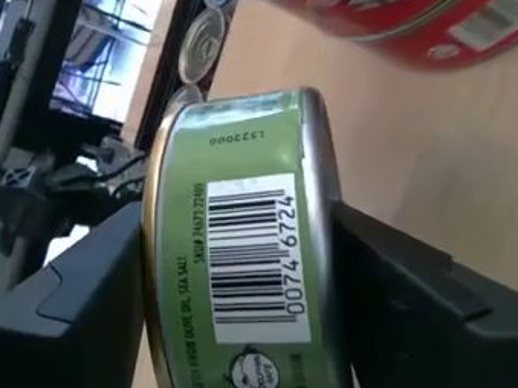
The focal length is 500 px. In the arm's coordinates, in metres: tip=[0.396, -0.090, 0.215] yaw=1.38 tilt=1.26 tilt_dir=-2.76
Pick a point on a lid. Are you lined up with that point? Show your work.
Lid: pixel (152, 249)
Spot straight below the gripper: (442, 272)
Error right in the image ≈ 0.006 m (as if seen from straight overhead; perspective puts the point's pixel left of the landing spot)
Error up in the image ≈ -0.013 m (as if seen from straight overhead; perspective puts the point's pixel above the landing spot)
Image right, in the arm's axes = (cos(yaw), sin(yaw)) = (cos(1.38), sin(1.38)) = (0.190, 0.982)
Image up, in the arm's axes = (-sin(yaw), cos(yaw)) = (-0.982, 0.190)
Move = error right · image right + error up · image up = 0.006 · (0.190, 0.982) + (-0.013) · (-0.982, 0.190) = (0.014, 0.003) m
New position = tip + move = (0.396, -0.090) + (0.014, 0.003) = (0.410, -0.087) m
Distance to move = √(0.014² + 0.003²) = 0.014 m
Lined up (within 0.02 m)? 0.014 < 0.02, so yes
